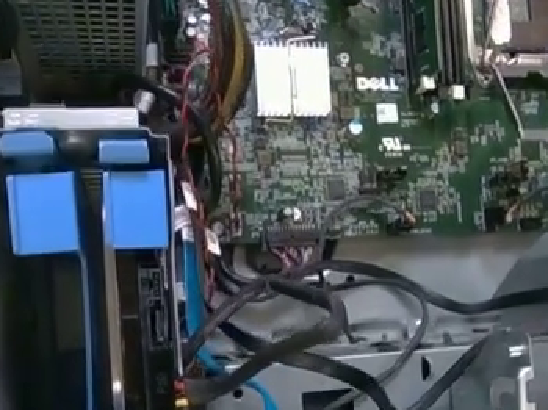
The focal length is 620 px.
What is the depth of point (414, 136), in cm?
37.7
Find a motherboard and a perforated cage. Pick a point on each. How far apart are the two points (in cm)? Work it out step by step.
Motherboard: at (371, 107), depth ≈ 37.2 cm
Perforated cage: at (79, 2), depth ≈ 23.2 cm
Difference in the image plane ≈ 14.0 cm
Depth difference = 37.2 - 23.2 = 14.0 cm
Total distance = √(difference in the image plane² + depth difference²) = √(14.0² + 14.0²) = 19.8 cm
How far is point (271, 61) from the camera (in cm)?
35.3
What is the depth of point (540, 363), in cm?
29.7
